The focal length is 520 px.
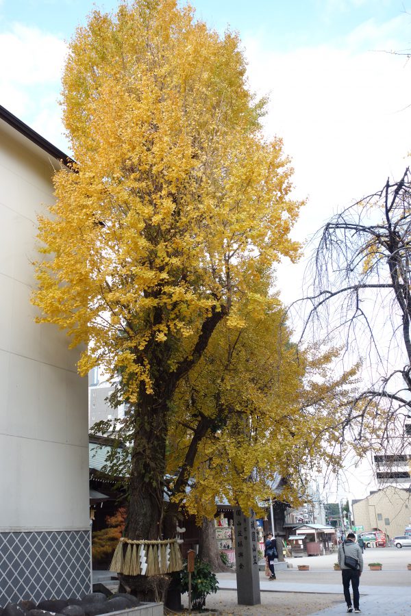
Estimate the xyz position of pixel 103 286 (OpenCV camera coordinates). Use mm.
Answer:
(-1852, -390, 9414)

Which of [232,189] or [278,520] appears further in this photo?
[278,520]

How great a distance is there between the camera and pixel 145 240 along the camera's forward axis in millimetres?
8938

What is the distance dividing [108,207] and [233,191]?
93.1 inches

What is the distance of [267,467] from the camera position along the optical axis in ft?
34.6

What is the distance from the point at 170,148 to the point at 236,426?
20.8 feet

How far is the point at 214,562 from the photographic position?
22391 mm

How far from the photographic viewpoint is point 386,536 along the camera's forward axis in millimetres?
58219

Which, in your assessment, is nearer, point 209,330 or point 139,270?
point 139,270

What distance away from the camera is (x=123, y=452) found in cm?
1211

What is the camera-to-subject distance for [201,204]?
31.1 ft

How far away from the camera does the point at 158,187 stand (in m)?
10.4

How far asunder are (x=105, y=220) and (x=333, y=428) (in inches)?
266

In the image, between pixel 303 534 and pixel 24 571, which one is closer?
pixel 24 571

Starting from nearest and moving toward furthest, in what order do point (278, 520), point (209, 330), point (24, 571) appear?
point (24, 571), point (209, 330), point (278, 520)

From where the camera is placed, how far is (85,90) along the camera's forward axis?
12.4m

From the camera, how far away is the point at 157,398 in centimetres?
1049

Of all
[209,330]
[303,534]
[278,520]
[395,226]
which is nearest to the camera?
[395,226]

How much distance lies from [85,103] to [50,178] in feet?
6.31

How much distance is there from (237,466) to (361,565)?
10.8ft

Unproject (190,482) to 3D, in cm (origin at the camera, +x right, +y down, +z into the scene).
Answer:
(-56, 630, 1880)

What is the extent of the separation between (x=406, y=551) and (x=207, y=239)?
134 ft

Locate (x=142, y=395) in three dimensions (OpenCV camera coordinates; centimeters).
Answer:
(-126, 176, 1048)
